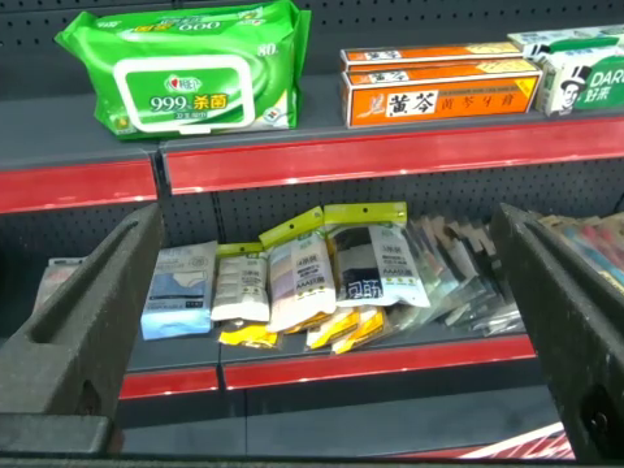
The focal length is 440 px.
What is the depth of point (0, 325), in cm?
79.0
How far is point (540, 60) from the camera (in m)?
0.426
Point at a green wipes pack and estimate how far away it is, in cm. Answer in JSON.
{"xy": [187, 69], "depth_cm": 36.4}
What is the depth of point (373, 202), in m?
0.850
